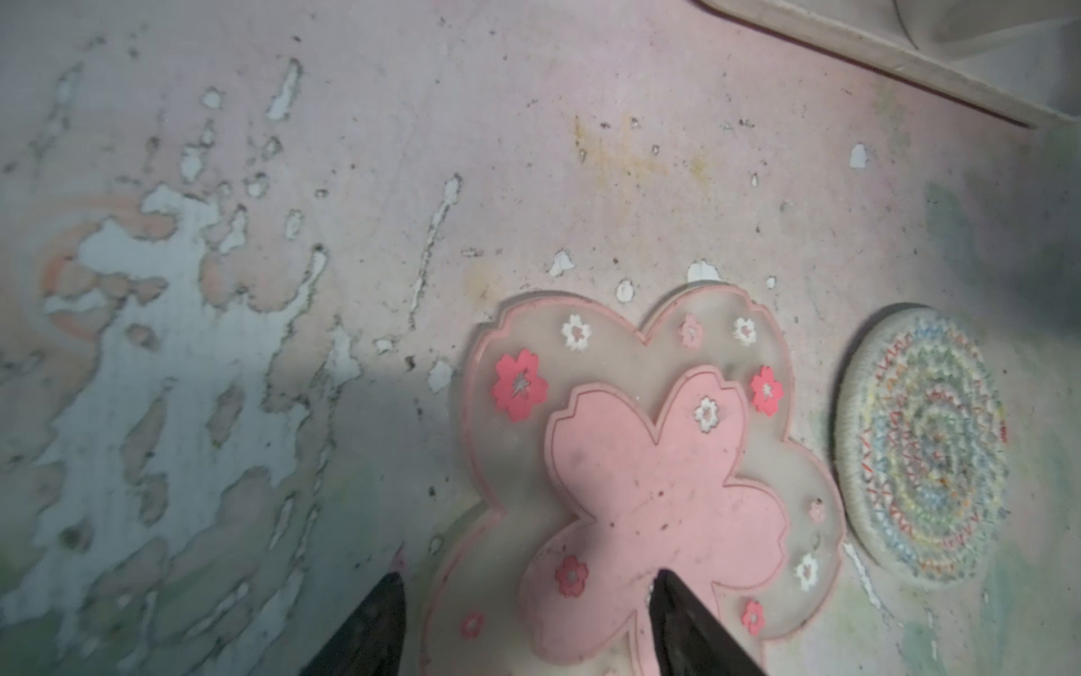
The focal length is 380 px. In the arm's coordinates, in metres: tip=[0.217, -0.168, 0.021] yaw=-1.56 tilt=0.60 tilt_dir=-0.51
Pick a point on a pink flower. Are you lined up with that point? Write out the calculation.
Pink flower: pixel (519, 390)
Where the gripper would land if lowered straight down: (509, 567)
Error right in the picture ≈ 0.003 m
Error up in the picture ≈ 0.046 m
Picture right, in the arm's axes = (cos(yaw), sin(yaw)) = (cos(-1.56), sin(-1.56)) = (0.011, -1.000)
Picture up, in the arm's axes = (-sin(yaw), cos(yaw)) = (1.000, 0.011)
Move = error right × picture right + error up × picture up = 0.003 × (0.011, -1.000) + 0.046 × (1.000, 0.011) = (0.046, -0.002) m
Target = tip + move = (0.217, -0.168) + (0.046, -0.002) = (0.263, -0.170) m
Distance to move = √(0.046² + (-0.002)²) = 0.046 m
Lined up (within 0.02 m)? 0.046 ≥ 0.02, so no
